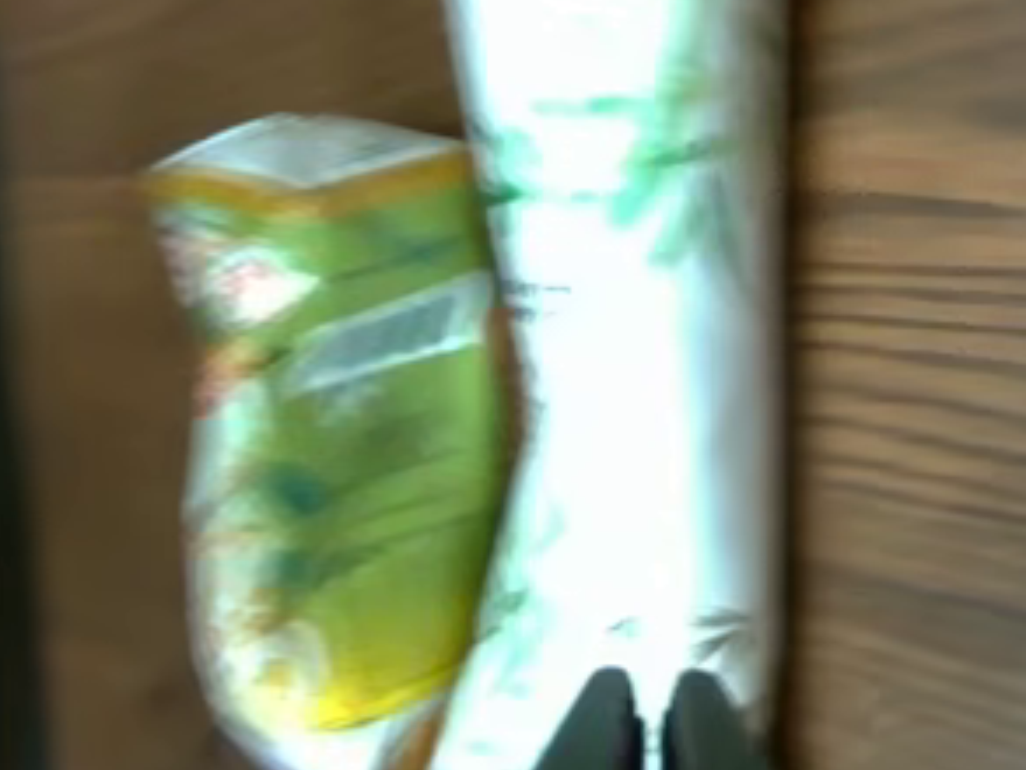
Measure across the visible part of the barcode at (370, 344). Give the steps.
Physical size ≈ 4.0 cm
Opposite edges: (293, 371), (488, 303)
Apparent size = √((488 - 293)² + (371 - 303)²) = 207 px
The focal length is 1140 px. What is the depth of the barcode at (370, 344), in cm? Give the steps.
Depth = focal length × physical size / apparent size = 1140 × 4.0 / 207 = 22.0 cm
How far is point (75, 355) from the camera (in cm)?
36.8
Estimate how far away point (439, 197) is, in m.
0.21
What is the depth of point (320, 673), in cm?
21.3
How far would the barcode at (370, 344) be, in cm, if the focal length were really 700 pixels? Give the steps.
Depth = focal length × physical size / apparent size = 700 × 4.0 / 207 = 13.5 cm
